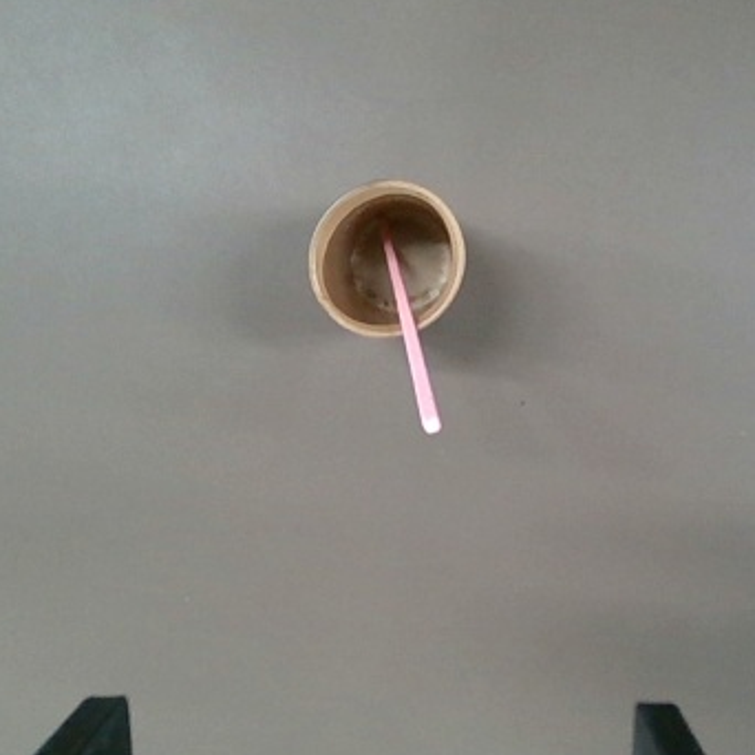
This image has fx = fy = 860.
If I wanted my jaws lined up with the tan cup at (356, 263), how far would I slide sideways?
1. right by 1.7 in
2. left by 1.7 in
2
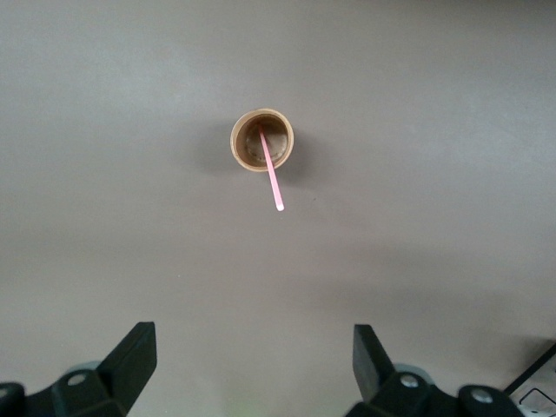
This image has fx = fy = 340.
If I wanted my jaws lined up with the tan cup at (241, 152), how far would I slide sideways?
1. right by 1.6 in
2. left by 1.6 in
2
